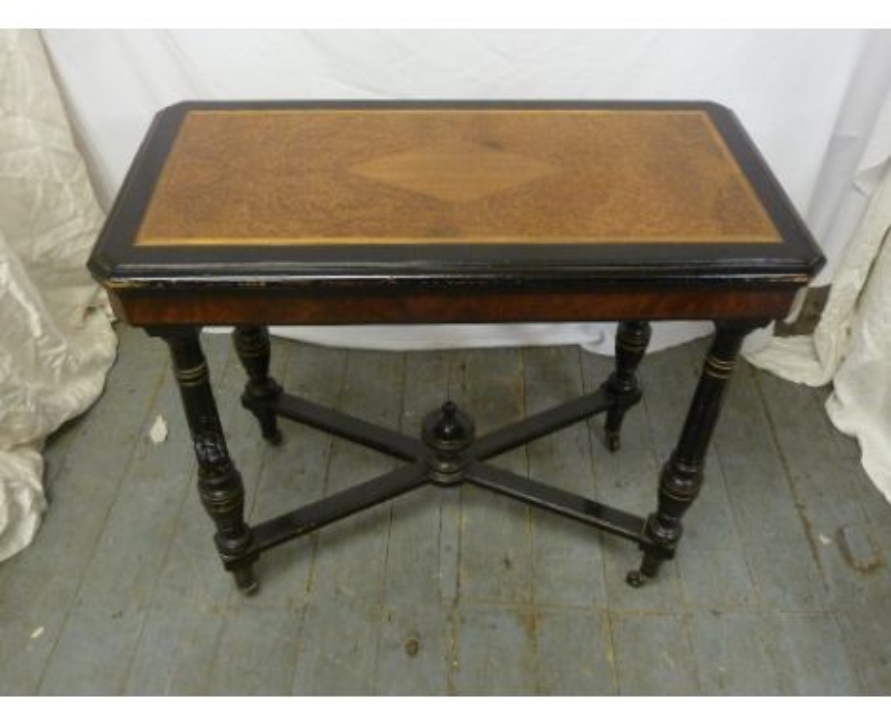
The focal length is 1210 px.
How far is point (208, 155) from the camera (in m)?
1.597
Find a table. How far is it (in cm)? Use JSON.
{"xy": [450, 261], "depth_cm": 142.5}
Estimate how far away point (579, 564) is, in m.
1.907
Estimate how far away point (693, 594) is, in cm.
186.6
